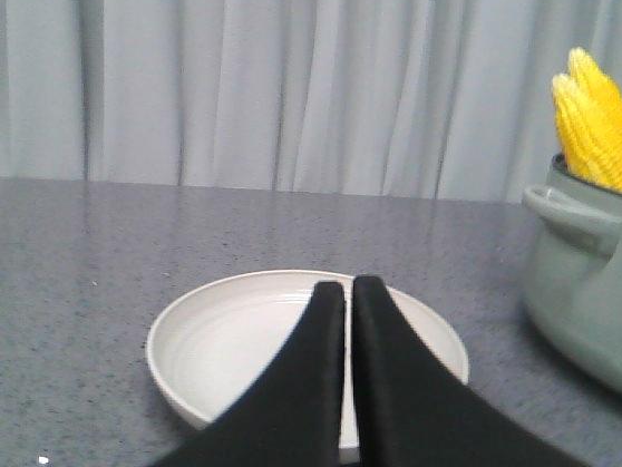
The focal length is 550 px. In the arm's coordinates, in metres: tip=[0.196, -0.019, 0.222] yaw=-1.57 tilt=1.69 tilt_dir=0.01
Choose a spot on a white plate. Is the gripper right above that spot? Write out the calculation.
White plate: at (223, 340)
Spot straight below the gripper: below the picture
Offset right in the picture ≈ -0.062 m
Offset up in the picture ≈ 0.221 m
Picture right, in the arm's axes = (cos(yaw), sin(yaw)) = (cos(-1.57), sin(-1.57)) = (0.001, -1.000)
Picture up, in the arm's axes = (-sin(yaw), cos(yaw)) = (1.000, 0.001)
Move = offset right × picture right + offset up × picture up = -0.062 × (0.001, -1.000) + 0.221 × (1.000, 0.001) = (0.221, 0.062) m
Target = tip + move = (0.196, -0.019) + (0.221, 0.062) = (0.417, 0.043) m
Distance to move = √(0.221² + 0.062²) = 0.230 m
Lined up (within 0.02 m)? 0.230 ≥ 0.02, so no
